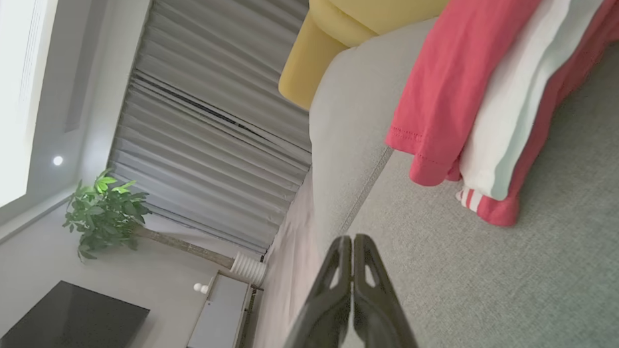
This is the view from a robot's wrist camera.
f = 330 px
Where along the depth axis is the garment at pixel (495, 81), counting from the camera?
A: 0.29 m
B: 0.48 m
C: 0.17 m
C: 0.17 m

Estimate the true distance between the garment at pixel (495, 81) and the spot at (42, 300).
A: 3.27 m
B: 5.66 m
A: 3.27 m

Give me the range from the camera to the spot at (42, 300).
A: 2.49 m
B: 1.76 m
A: 2.49 m

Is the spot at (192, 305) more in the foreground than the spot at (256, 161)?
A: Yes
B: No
A: Yes

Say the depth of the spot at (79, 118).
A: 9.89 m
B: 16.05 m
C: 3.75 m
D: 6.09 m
C: 3.75 m

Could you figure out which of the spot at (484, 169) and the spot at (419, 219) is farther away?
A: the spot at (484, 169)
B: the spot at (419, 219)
B: the spot at (419, 219)

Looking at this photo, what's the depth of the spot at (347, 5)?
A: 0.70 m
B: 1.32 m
B: 1.32 m

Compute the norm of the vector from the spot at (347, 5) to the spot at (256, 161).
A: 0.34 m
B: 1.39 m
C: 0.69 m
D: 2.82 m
D: 2.82 m

